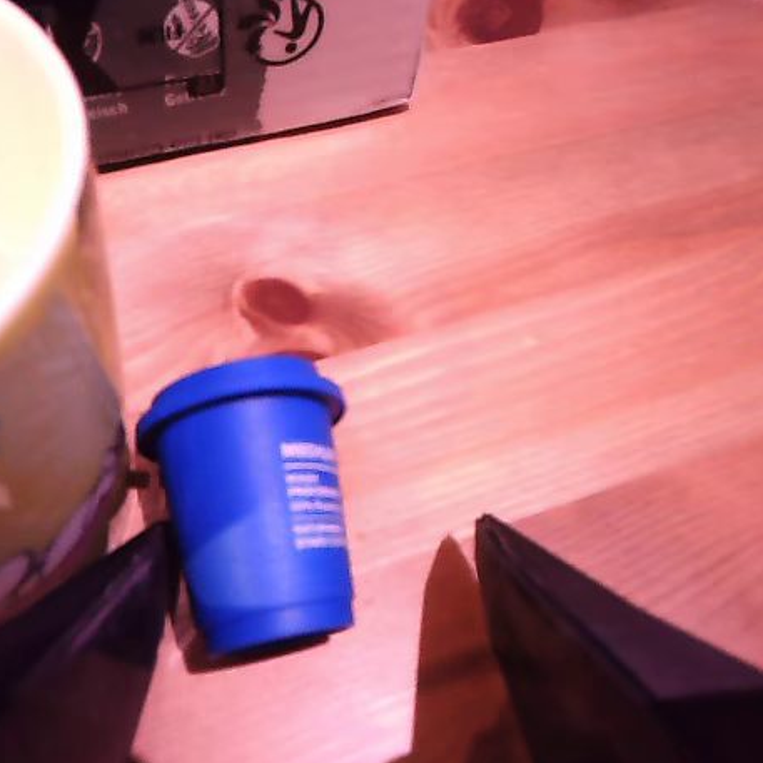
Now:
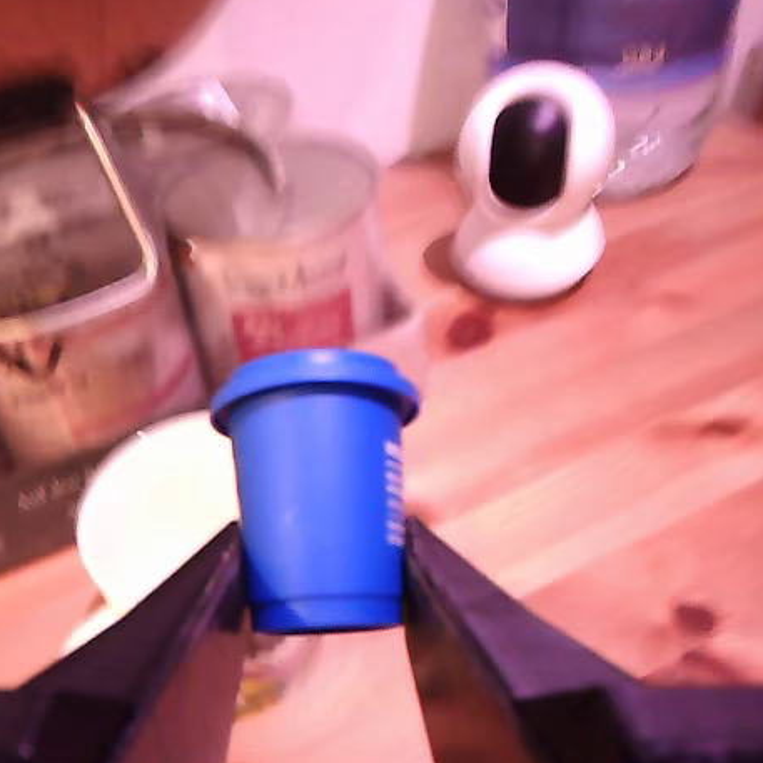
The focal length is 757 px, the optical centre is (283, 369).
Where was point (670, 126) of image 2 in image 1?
out of view
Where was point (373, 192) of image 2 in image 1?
out of view
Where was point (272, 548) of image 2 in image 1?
moved
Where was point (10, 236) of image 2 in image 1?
out of view
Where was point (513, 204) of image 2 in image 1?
out of view
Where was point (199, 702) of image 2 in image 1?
on the gripper
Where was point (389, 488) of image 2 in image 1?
moved
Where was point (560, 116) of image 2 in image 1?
out of view
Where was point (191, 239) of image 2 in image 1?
out of view
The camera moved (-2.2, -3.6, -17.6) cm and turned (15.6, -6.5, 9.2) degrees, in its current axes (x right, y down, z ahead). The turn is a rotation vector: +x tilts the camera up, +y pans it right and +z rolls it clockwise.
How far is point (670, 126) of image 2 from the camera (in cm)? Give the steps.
Same point in image 1: out of view, so can't triangulate
Depth by eye ≈ 48.7 cm
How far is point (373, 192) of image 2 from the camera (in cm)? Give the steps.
Same point in image 1: out of view, so can't triangulate
Depth by eye ≈ 32.5 cm
